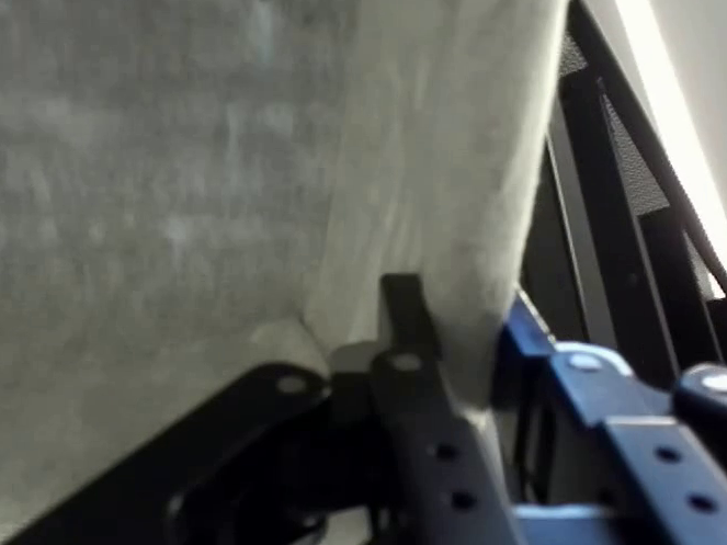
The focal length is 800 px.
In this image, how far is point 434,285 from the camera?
0.499 ft

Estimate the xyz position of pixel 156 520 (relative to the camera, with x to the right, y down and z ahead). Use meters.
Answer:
(-0.023, 0.028, 0.090)

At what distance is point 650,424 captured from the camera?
10.6cm

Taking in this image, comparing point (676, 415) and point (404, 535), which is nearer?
point (404, 535)

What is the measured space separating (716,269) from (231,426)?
116.7 cm

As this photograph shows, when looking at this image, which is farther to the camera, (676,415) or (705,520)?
(676,415)

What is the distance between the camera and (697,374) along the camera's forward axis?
0.13 meters

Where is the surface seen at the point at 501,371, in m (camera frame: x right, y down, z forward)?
(0.024, 0.018, 0.147)

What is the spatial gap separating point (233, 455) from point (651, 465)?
50mm

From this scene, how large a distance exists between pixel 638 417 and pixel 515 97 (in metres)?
0.05

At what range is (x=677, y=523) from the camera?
0.288ft

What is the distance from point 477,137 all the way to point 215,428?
6.5cm

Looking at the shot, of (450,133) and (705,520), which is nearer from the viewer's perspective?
(705,520)

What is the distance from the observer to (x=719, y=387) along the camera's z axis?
12.3cm

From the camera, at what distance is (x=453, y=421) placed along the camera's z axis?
10.5 cm

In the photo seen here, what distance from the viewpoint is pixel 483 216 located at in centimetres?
14.1

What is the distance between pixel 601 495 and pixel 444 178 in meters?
0.06

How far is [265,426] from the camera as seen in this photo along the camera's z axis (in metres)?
0.11

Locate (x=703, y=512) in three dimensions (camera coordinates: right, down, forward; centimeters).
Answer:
(3.6, 2.6, 9.0)

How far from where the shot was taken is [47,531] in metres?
0.09

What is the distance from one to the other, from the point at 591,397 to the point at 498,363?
3.0cm
